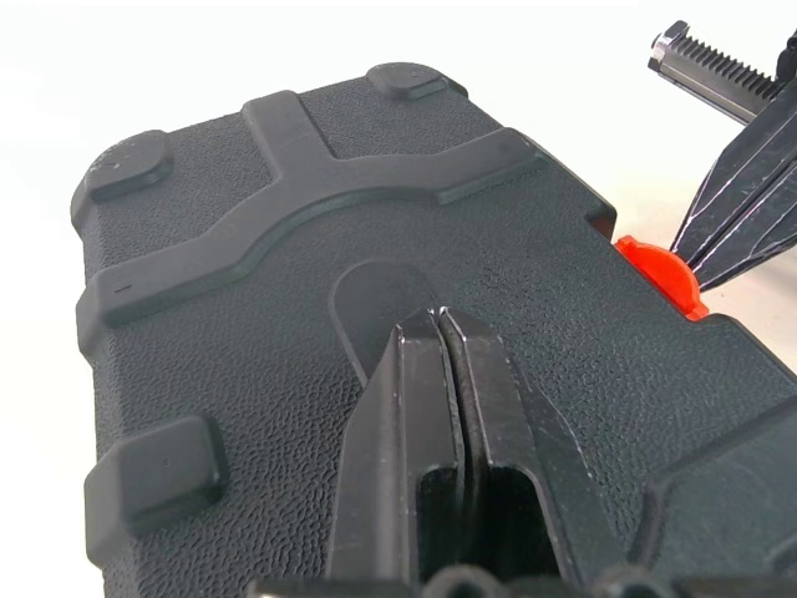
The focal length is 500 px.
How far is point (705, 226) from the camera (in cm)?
12.2
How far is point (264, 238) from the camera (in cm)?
11.7
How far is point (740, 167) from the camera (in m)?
0.125
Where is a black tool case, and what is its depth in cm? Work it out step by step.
Location: (283, 246)
Endpoints: (78, 337), (731, 318)
Size in pixels = sqrt((731 - 78)**2 + (337 - 318)**2) = 653 px
Actual size ~ 15.7 cm
Distance = focal length * actual size / size in pixels = 500 * 15.7 / 653 = 12.0 cm
